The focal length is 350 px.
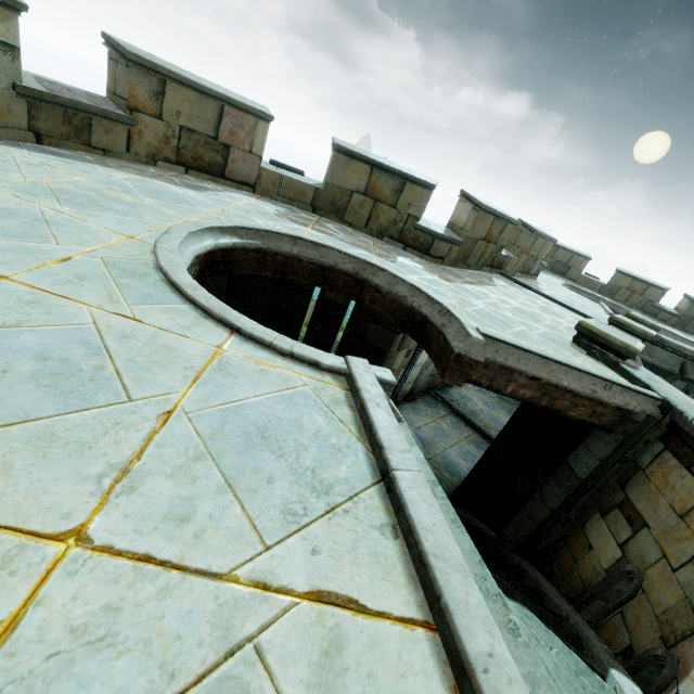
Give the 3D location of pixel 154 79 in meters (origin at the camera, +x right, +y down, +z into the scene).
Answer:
(-2.90, -4.03, 5.23)

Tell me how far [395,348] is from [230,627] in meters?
8.00

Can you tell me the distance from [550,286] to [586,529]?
9706 mm

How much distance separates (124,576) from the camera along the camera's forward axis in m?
1.00

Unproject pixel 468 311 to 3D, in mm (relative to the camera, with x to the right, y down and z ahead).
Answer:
(1788, -517, 5086)

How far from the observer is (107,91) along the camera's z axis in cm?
533

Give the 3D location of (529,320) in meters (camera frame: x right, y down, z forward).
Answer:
(3.22, -0.47, 6.11)

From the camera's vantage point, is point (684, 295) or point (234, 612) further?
point (684, 295)

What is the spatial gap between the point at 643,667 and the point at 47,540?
5.16 m

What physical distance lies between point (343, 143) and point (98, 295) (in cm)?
650

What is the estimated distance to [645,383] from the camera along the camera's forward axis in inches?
185

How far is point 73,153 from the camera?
4758mm

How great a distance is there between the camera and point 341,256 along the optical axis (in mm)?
5336

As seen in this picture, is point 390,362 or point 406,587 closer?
point 406,587

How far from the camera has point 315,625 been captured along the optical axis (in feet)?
3.48

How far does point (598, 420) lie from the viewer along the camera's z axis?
453 cm

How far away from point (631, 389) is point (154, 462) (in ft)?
17.2

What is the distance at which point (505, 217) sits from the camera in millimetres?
8344

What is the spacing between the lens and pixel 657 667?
3.31m

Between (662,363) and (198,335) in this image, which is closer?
(198,335)

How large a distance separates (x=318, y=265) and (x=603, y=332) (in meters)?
4.60

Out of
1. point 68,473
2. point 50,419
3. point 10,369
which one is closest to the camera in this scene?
point 68,473

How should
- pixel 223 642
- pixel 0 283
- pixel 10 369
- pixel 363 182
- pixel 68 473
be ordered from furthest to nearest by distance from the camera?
pixel 363 182 > pixel 0 283 > pixel 10 369 > pixel 68 473 > pixel 223 642
